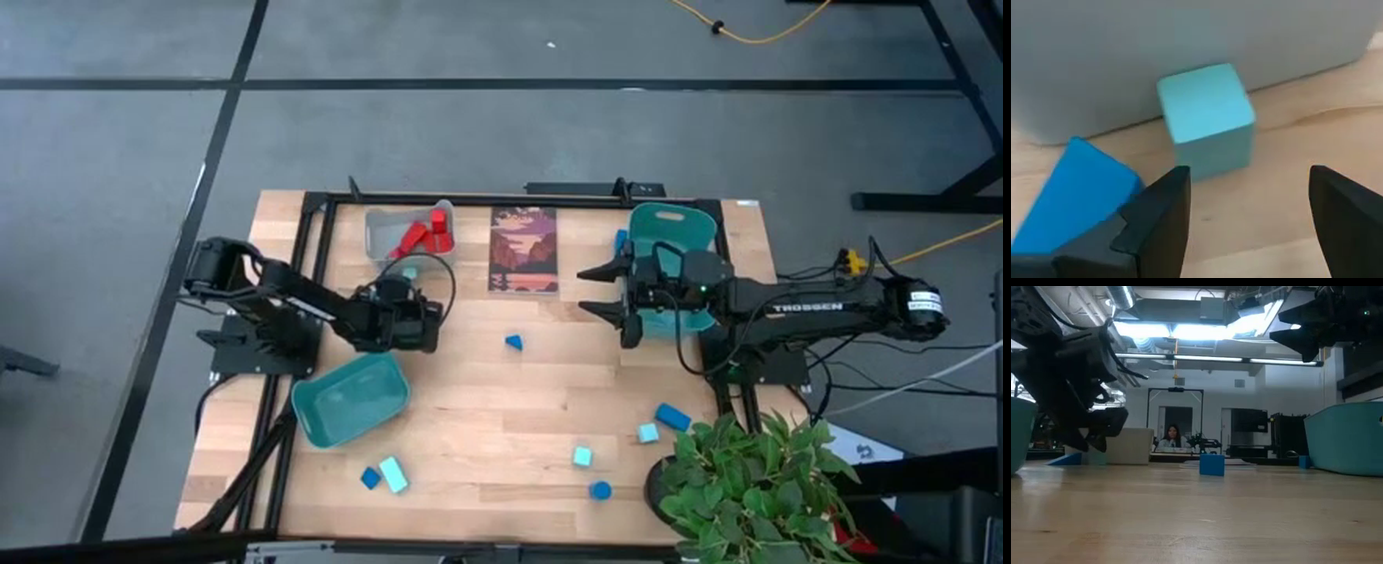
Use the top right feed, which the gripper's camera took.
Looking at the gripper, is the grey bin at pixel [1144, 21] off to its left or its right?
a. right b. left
b
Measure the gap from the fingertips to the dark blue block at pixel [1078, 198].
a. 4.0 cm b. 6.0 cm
b
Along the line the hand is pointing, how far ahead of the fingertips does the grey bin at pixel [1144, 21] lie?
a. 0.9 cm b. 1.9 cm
b
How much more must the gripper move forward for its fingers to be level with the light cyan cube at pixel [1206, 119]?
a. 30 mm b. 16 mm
a
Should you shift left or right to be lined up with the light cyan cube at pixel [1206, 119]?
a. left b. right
a
